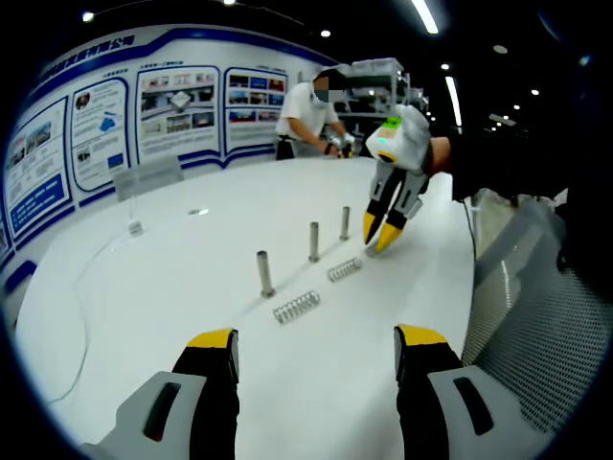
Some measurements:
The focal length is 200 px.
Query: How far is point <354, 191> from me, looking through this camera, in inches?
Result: about 25.2 in
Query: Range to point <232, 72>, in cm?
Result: about 166.3 cm
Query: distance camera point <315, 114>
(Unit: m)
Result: about 1.361 m
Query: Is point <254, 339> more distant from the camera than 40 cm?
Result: no
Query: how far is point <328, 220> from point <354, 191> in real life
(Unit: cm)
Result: about 26.5 cm
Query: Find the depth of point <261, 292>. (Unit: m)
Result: about 0.237 m
